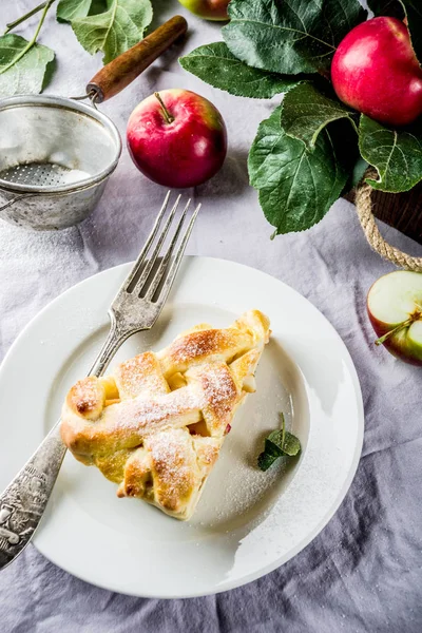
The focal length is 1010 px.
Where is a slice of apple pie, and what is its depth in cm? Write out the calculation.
Position in the image: (167, 414)
Opposite edges: (101, 471), (268, 323)
Apparent size = √((268 − 101)² + (471 − 323)²) = 223 px
True size ≈ 12.3 cm
Depth = focal length × true size / apparent size = 1010 × 12.3 / 223 = 55.7 cm
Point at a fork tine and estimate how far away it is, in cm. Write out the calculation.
Position in the image: (155, 250)
Opposite edges: (136, 293), (180, 195)
Apparent size = √((180 − 136)² + (293 − 195)²) = 107 px
True size ≈ 6.8 cm
Depth = focal length × true size / apparent size = 1010 × 6.8 / 107 = 64.2 cm
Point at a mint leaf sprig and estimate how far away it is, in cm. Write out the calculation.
Position in the image: (279, 446)
Opposite edges: (259, 467), (290, 433)
Apparent size = √((290 − 259)² + (467 − 433)²) = 46 px
True size ≈ 2.7 cm
Depth = focal length × true size / apparent size = 1010 × 2.7 / 46 = 59.3 cm
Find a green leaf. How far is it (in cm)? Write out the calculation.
Position in the image: (294, 176)
Opposite edges: (269, 117), (315, 223)
Apparent size = √((315 − 269)² + (223 − 117)²) = 116 px
True size ≈ 7.3 cm
Depth = focal length × true size / apparent size = 1010 × 7.3 / 116 = 63.6 cm
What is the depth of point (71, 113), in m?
0.722
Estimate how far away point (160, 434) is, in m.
0.553
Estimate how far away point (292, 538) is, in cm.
54.7
